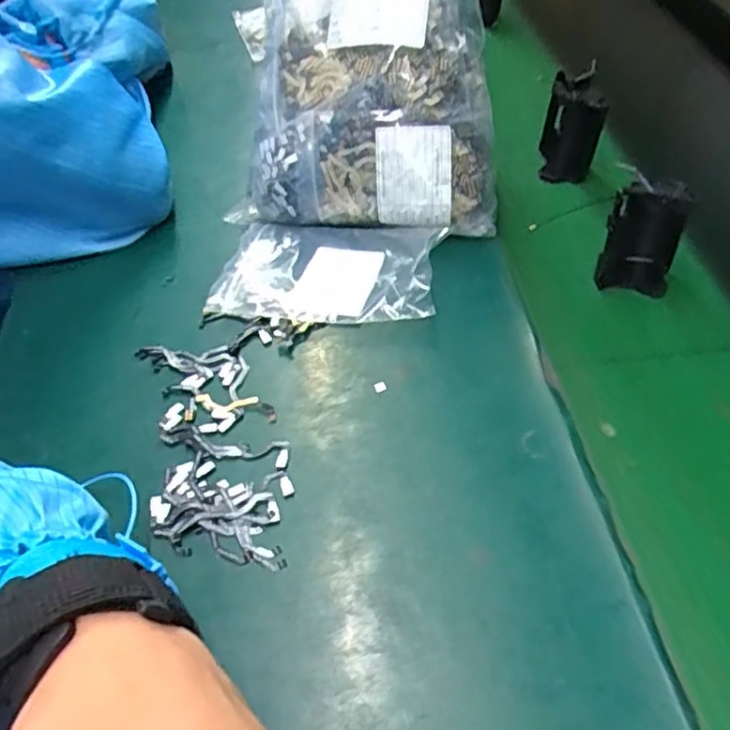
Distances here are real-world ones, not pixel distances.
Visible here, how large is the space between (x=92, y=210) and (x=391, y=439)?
0.276 m

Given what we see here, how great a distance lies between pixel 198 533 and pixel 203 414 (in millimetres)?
74

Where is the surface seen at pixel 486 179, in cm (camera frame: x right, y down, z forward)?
(8.2, -12.6, 45.3)

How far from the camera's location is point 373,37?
1.332 feet

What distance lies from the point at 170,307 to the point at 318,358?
11.3 centimetres

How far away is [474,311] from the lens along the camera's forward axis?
419mm

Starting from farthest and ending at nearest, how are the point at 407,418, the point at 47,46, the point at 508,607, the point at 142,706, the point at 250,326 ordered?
the point at 47,46 → the point at 250,326 → the point at 407,418 → the point at 508,607 → the point at 142,706

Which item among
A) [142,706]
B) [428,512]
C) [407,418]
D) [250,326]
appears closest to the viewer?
[142,706]

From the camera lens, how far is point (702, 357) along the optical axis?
0.397 m

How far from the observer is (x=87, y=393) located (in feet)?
1.328

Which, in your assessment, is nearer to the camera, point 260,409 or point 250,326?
point 260,409

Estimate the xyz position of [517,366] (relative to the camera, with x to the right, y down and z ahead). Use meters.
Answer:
(0.088, 0.001, 0.386)

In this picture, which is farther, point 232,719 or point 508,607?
point 508,607

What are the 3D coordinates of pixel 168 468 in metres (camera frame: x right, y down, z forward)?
(-0.105, 0.055, 0.357)

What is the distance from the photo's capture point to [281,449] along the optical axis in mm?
362

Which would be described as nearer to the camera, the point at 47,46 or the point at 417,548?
the point at 417,548

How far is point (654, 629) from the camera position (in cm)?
28.7

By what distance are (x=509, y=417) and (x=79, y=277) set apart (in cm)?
32.6

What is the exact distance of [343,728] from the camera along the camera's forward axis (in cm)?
27.2

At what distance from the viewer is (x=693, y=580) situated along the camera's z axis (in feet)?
1.012

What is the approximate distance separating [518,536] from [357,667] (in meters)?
0.098

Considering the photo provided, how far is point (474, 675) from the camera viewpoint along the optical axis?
0.283m

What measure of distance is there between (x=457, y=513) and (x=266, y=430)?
0.115 meters
